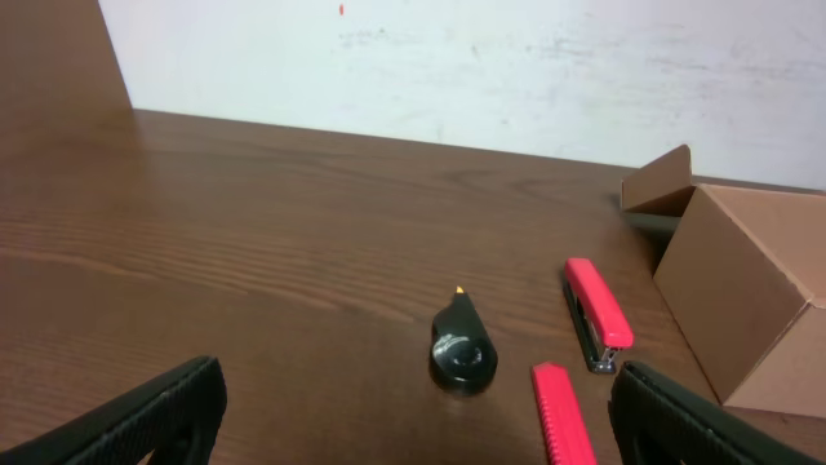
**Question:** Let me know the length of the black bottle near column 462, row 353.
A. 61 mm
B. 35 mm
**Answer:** A

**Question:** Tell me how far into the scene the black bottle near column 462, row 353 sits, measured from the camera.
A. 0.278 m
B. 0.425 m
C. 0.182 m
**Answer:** A

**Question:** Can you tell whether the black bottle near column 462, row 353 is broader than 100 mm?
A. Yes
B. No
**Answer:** B

